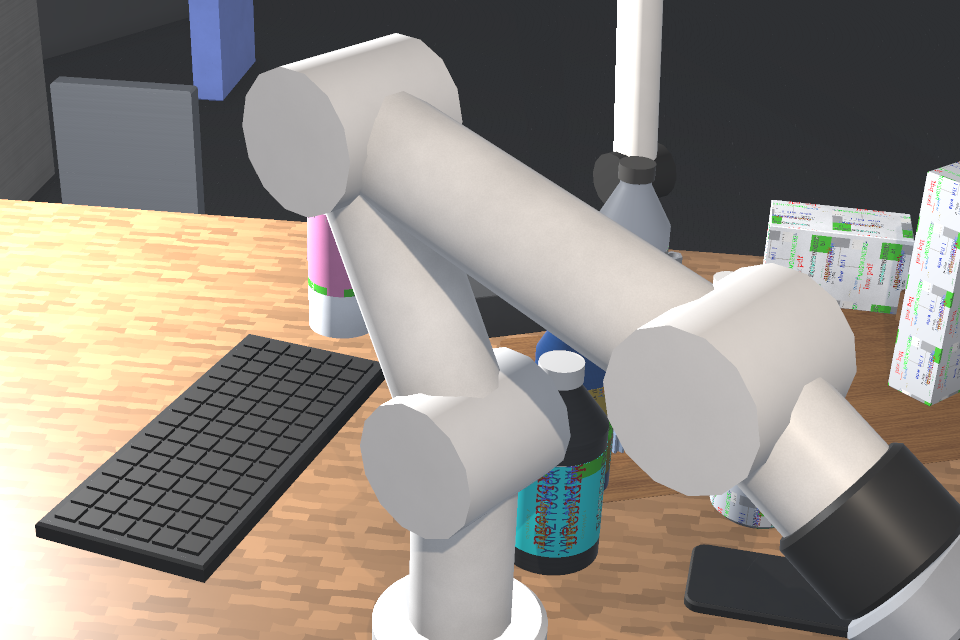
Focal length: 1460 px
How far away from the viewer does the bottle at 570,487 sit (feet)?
Around 3.1 ft.
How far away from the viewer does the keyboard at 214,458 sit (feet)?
Around 3.5 ft.
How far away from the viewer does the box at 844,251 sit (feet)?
Around 4.3 ft.
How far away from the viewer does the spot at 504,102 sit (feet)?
Around 12.6 ft.
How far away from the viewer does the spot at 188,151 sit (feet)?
Around 8.6 ft.
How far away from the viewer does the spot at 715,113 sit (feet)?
Around 12.6 ft.
